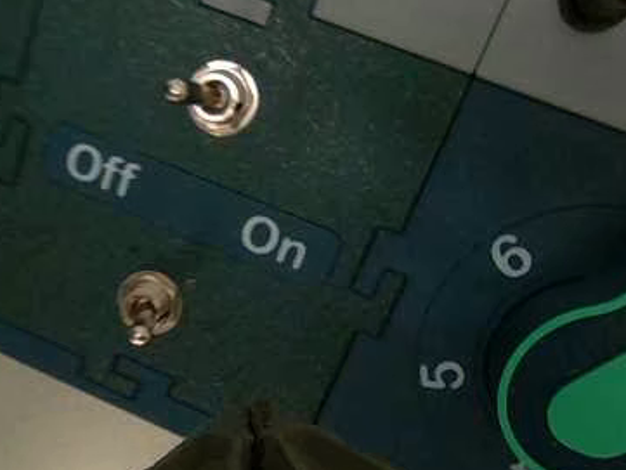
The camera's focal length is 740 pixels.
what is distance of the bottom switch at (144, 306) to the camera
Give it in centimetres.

About 18.2 cm.

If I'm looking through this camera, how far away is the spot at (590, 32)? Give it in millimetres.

About 159 mm.

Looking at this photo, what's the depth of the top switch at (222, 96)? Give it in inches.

About 6.7 in.

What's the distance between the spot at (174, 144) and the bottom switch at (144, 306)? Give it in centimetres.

About 4.1 cm.

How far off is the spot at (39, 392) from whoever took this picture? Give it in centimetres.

About 28.1 cm.

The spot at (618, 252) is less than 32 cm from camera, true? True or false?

True.

